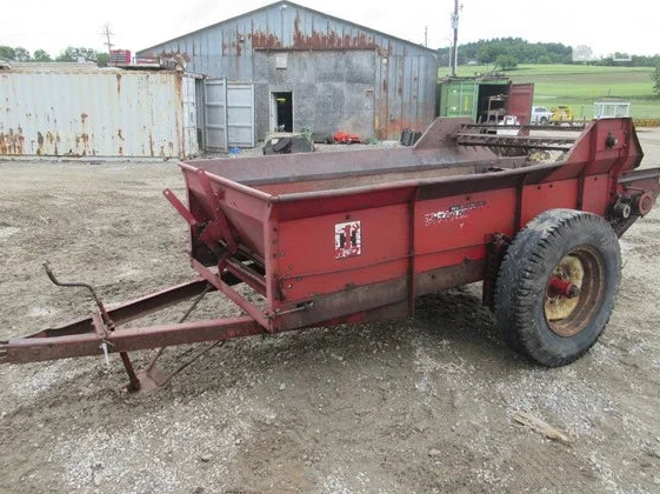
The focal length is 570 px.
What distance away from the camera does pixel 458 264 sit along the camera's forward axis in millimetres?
3642

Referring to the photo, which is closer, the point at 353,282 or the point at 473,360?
the point at 353,282

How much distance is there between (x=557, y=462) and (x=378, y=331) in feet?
5.27

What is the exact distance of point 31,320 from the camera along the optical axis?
4467 mm

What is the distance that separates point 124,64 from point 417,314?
14.6 meters

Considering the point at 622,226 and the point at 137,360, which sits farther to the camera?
the point at 622,226

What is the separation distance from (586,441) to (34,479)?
2.81 meters

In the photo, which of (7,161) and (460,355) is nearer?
(460,355)

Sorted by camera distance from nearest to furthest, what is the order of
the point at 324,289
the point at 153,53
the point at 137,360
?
the point at 324,289 < the point at 137,360 < the point at 153,53

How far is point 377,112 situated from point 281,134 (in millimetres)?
6731

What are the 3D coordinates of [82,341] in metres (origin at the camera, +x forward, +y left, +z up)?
(2.91, 1.26, -0.48)

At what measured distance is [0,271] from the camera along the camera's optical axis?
5.58m

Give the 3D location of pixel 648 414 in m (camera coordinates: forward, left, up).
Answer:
(3.36, -1.85, -0.97)

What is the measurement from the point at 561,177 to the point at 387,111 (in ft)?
59.5

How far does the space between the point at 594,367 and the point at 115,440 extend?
3.02m

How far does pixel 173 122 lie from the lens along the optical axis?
15.0 meters

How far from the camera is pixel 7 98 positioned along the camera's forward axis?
1480cm

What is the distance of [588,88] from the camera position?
212ft

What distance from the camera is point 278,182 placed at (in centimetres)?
453

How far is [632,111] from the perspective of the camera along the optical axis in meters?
48.0

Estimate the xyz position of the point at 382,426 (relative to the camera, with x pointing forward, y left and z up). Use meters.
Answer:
(3.18, -0.29, -0.99)

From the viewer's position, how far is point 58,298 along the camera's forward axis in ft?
16.1

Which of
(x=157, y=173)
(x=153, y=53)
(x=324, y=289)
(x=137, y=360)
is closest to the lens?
(x=324, y=289)
